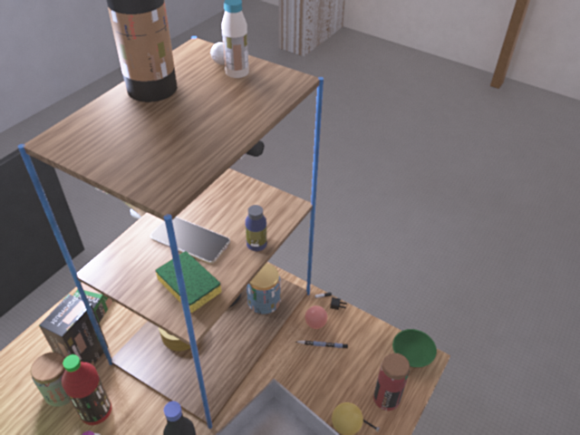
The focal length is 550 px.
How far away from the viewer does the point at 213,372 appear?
1274 millimetres

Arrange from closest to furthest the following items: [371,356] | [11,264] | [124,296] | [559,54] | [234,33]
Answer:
[234,33]
[124,296]
[371,356]
[11,264]
[559,54]

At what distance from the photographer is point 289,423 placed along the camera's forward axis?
1.20m

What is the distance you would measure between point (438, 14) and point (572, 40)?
908 millimetres

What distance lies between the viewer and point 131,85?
36.41 inches

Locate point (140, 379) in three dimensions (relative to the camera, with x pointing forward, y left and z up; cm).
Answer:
(125.9, 34.2, -37.1)

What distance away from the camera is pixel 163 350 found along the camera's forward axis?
1.31 meters

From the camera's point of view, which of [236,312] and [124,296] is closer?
[124,296]

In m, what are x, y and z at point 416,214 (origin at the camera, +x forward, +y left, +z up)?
(2.889, -0.666, 0.017)

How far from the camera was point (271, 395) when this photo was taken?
1.23 m

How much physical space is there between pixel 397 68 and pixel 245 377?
3.18m

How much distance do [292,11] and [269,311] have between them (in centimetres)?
301.8

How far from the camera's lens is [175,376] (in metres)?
1.26

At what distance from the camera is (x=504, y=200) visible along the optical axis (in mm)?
2973

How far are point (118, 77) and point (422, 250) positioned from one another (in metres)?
2.44

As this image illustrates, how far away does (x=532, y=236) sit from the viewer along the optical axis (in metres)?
2.78

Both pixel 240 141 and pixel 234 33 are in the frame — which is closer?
pixel 240 141

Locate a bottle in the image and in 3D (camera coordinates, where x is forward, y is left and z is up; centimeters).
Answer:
(235, 40), at (94.9, 9.5, 30.7)
